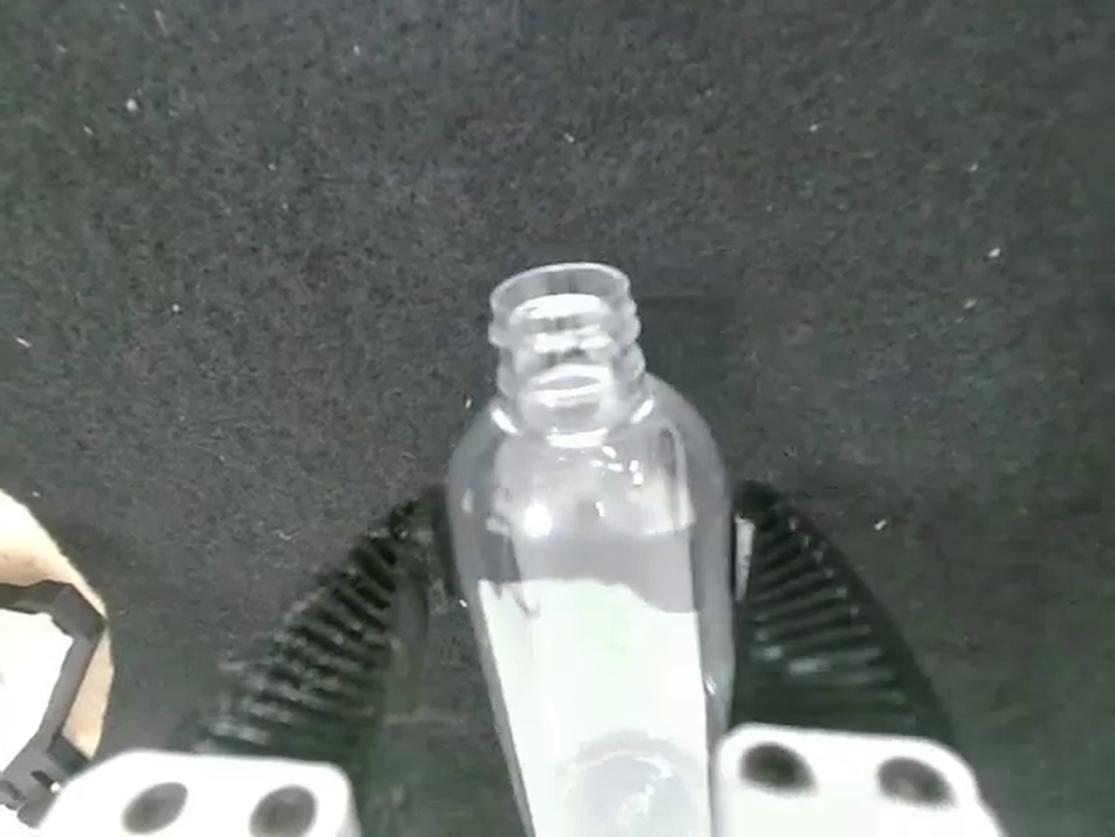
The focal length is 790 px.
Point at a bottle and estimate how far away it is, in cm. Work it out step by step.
Location: (589, 506)
Edge pixels: (454, 552), (729, 548)
Size in the image = sqrt((729 - 454)**2 + (552 - 548)**2) = 275 px
Real size ~ 4.2 cm
Distance from the camera = focal length * real size / size in the image = 790 * 4.2 / 275 = 12.1 cm
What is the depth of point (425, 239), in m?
0.124
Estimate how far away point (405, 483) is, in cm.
14.8
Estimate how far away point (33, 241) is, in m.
0.137
